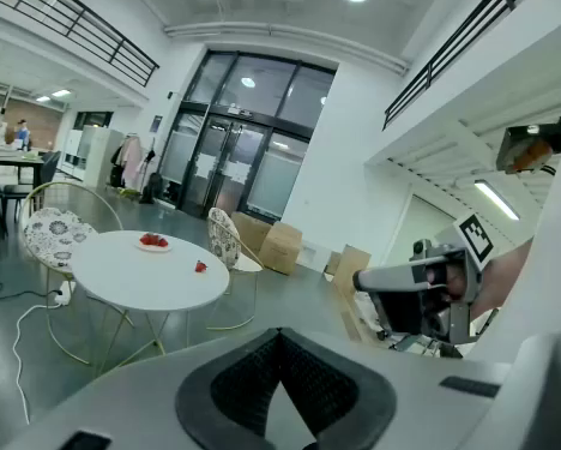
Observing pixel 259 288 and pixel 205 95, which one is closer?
pixel 259 288

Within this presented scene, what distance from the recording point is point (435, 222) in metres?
3.392

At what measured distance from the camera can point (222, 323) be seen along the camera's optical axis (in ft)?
3.992

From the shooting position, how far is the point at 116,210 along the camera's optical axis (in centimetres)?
262.0

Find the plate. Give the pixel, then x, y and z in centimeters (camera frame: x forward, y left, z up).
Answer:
(154, 244), at (57.3, 45.8, -6.3)

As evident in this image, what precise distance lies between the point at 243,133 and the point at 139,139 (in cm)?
258.5

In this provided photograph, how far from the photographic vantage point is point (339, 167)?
11.581 ft

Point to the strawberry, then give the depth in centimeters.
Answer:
(200, 267), 54.8 centimeters

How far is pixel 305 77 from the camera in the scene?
3695 millimetres

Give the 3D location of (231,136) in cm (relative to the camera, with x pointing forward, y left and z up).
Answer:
(397.0, 111.4, 208.6)

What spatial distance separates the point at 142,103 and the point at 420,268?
6.135 metres

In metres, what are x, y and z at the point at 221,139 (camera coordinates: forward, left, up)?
(3.991, 1.378, 2.026)

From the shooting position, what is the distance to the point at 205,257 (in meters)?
0.672

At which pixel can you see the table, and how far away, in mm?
(149, 276), 407 mm

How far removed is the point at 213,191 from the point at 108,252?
3.915 metres

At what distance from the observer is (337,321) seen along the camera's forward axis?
1.959m

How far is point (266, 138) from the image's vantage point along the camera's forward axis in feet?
12.781

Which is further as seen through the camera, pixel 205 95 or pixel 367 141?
pixel 205 95

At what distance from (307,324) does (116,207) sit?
3.840 meters
